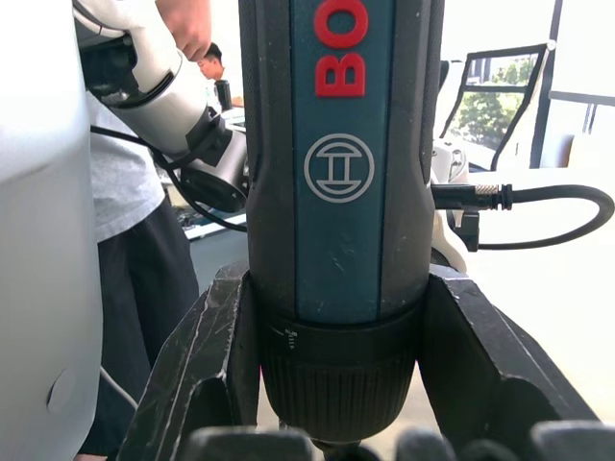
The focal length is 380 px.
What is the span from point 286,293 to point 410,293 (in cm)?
2.4

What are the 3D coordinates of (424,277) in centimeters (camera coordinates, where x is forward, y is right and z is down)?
(7.6, 2.3, 1.0)

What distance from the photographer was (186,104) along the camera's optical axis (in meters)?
0.277

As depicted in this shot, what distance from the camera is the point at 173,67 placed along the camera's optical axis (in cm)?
26.1

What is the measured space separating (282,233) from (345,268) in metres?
0.013

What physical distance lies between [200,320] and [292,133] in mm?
36

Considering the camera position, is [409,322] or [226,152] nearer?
[409,322]

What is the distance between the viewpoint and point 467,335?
0.211 feet

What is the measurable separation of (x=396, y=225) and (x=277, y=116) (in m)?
0.028

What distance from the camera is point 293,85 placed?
6.2 cm

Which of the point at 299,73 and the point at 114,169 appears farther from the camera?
the point at 114,169

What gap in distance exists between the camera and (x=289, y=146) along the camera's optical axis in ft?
0.213

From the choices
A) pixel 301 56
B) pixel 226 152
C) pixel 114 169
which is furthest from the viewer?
pixel 114 169

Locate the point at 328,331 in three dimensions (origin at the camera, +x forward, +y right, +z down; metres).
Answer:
(0.072, 0.004, 0.020)

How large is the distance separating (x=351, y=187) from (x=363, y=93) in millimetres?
16

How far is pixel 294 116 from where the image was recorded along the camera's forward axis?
0.063 meters

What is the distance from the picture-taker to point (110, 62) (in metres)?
0.234

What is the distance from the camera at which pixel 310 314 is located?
0.238 ft

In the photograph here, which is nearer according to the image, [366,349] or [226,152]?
[366,349]

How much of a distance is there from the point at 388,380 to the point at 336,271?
0.097 ft

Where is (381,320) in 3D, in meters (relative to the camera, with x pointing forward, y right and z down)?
(0.073, 0.014, 0.018)

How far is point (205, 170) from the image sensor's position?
304 millimetres

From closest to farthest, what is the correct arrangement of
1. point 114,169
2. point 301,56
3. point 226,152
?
1. point 301,56
2. point 226,152
3. point 114,169
